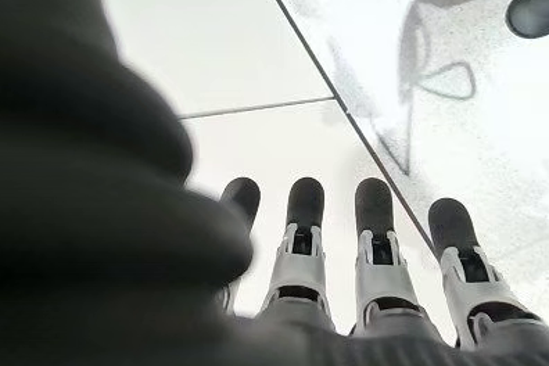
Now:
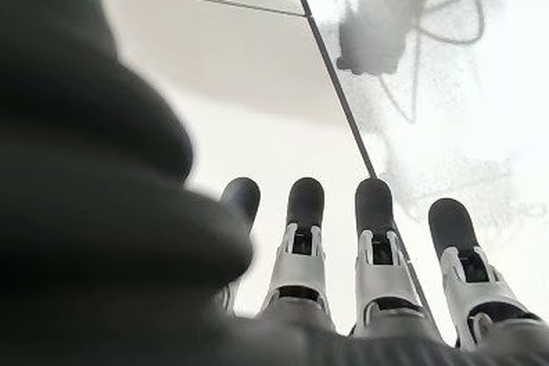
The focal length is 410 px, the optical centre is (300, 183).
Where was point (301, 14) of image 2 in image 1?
[330, 97]
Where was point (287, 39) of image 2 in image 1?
[323, 125]
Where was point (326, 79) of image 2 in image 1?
[366, 156]
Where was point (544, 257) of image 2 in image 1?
out of view
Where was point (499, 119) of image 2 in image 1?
out of view
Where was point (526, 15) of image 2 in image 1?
out of view
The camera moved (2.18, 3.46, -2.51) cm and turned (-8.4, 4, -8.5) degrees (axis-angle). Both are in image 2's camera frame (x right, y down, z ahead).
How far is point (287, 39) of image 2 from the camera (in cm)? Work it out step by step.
Match in image 1: (323, 125)
Lens distortion: small
Without the rotation = (323, 125) rotated by (8.4, -4, 8.5) degrees = (308, 64)
Shift in y = 64 − 39 = 25 px
Pixels from centre = 64 − 183 = -119 px
Depth = (focal length × move down − pixels from centre × move ahead) / shift = (410 × 3.46 − (-119) × (-2.51)) / 25 = (1418.6 − 298.69) / 25 = 1119.91 / 25 = 44.8 cm
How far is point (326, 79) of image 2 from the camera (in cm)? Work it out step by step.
Match in image 1: (366, 156)
Lens distortion: small
Without the rotation = (366, 156) rotated by (8.4, -4, 8.5) degrees = (346, 103)
Shift in y = 103 − 79 = 24 px
Pixels from centre = 103 − 183 = -80 px
Depth = (focal length × move down − pixels from centre × move ahead) / shift = (410 × 3.46 − (-80) × (-2.51)) / 24 = (1418.6 − 200.8) / 24 = 1217.8 / 24 = 50.7 cm
